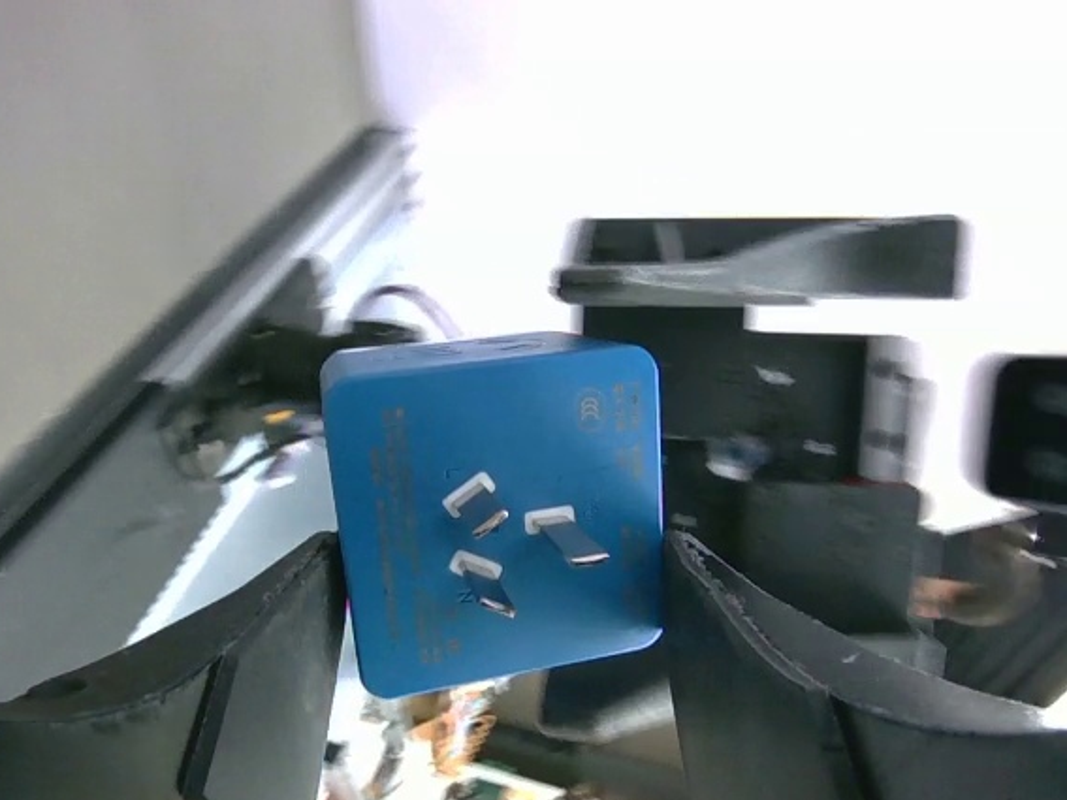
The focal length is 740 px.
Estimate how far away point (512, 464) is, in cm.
12.9
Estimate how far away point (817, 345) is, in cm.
21.5
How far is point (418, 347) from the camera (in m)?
0.15
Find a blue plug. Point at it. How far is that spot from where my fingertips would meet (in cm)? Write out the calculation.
Where the fingertips would meet: at (501, 547), depth ≈ 14.9 cm
Blue plug: at (497, 479), depth ≈ 12.9 cm
Ahead = object depth − fingertip depth = 12.9 − 14.9 = -2.0 cm
Right of the fingertips ≈ -0.1 cm
Down from the fingertips ≈ -1.5 cm
Distance = √(ahead² + right² + down²) = √((-2.0)² + (-0.1)² + (-1.5)²) = 2.5 cm
